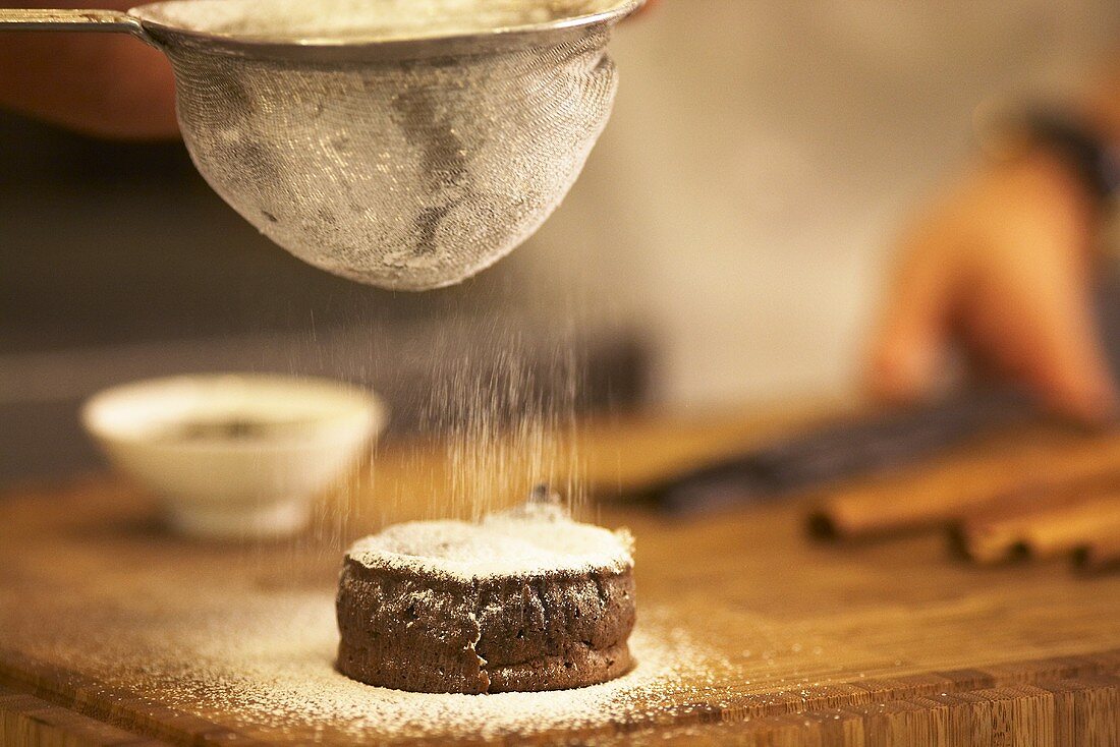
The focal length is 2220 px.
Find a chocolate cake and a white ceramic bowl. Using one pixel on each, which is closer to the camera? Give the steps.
Chocolate cake: pixel (488, 605), depth ~ 55.0 cm
White ceramic bowl: pixel (234, 446), depth ~ 68.7 cm
Depths: 55.0 < 68.7
Answer: chocolate cake
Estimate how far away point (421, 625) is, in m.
0.551
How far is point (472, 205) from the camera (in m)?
0.555
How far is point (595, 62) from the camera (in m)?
0.563
